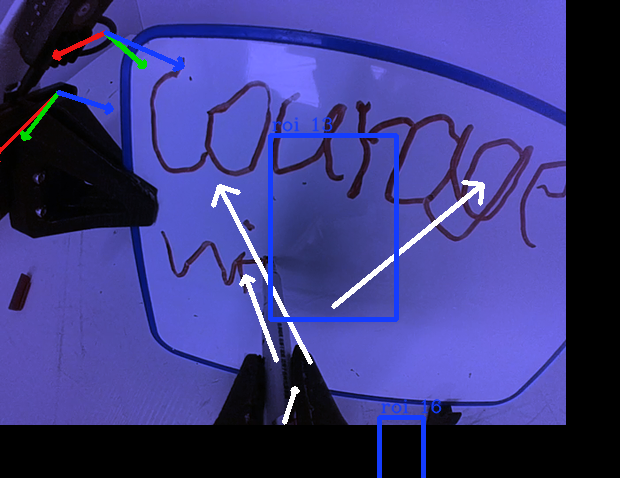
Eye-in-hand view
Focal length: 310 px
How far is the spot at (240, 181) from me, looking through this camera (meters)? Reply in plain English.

About 0.131 m.

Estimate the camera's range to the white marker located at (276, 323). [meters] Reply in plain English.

The white marker located at (276, 323) sits about 0.103 m away.

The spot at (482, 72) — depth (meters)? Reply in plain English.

It's about 0.353 m away.

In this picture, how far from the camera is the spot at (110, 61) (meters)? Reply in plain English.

It's about 0.467 m away.

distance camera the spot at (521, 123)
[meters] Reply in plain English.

0.092 m, roughly.

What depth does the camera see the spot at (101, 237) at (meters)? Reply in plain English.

That's 0.277 m.

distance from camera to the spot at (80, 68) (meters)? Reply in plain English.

0.462 m or so.

